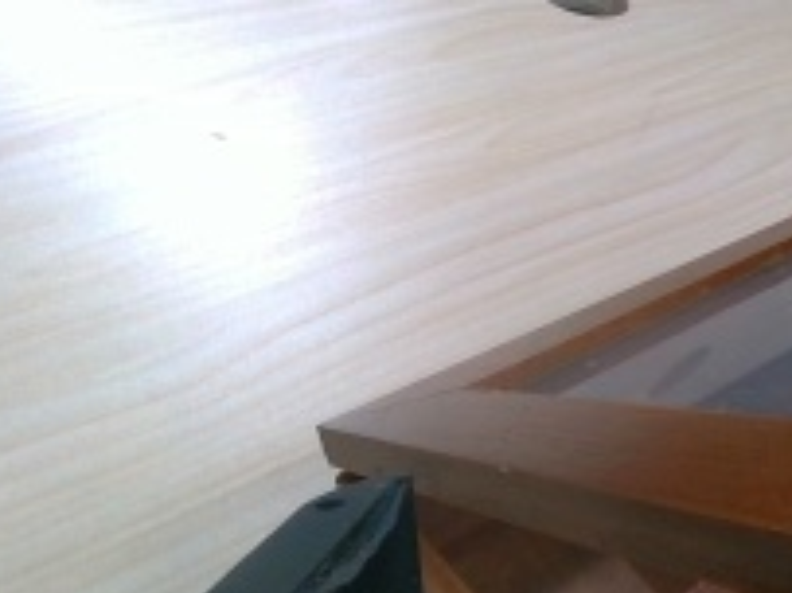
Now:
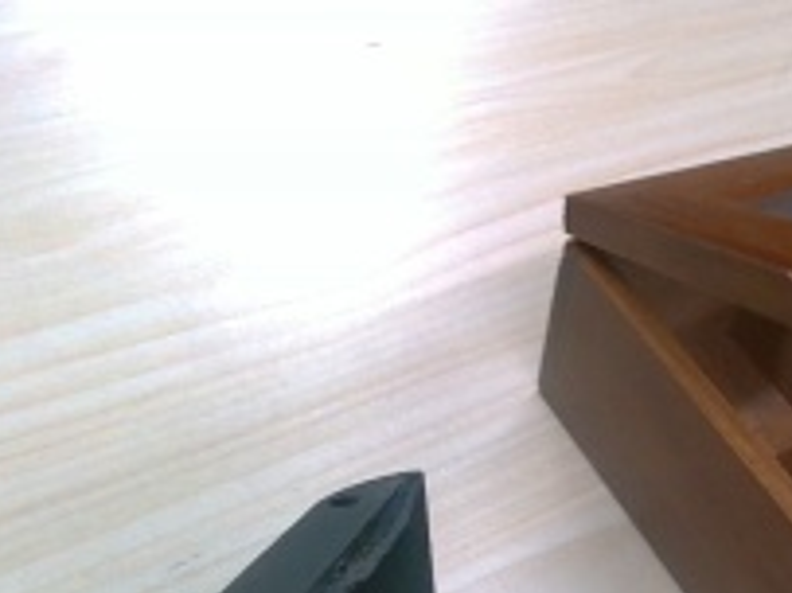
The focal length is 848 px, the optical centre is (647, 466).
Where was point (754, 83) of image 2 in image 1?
[612, 144]
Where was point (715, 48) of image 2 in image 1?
[573, 112]
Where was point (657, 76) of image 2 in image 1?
[512, 144]
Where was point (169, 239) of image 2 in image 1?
out of view
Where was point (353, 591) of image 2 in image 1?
on the gripper
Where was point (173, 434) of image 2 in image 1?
out of view
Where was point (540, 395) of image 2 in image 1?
hidden
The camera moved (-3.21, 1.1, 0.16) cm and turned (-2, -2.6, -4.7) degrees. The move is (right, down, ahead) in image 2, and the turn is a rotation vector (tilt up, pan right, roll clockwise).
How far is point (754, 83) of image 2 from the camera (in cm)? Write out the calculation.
Same point in image 1: (612, 144)
Lens distortion: small
Without the rotation = (612, 144) rotated by (2, 2.6, 4.7) degrees = (678, 110)
Parallax in x = 678 − 754 = -76 px
Pixels from centre = 678 − 647 = 31 px
Depth = (focal length × move right − pixels from centre × move ahead) ÷ parallax = (848 × (-3.21) − 31 × 0.16) ÷ (-76) = (-2722.08 − 4.96) ÷ (-76) = -2727.04 ÷ (-76) = 35.9 cm
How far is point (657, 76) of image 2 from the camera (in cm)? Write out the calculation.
Same point in image 1: (512, 144)
Lens distortion: small
Without the rotation = (512, 144) rotated by (2, 2.6, 4.7) degrees = (578, 103)
Parallax in x = 578 − 657 = -79 px
Pixels from centre = 578 − 647 = -69 px
Depth = (focal length × move right − pixels from centre × move ahead) ÷ parallax = (848 × (-3.21) − (-69) × 0.16) ÷ (-79) = (-2722.08 − (-11.04)) ÷ (-79) = -2711.04 ÷ (-79) = 34.3 cm
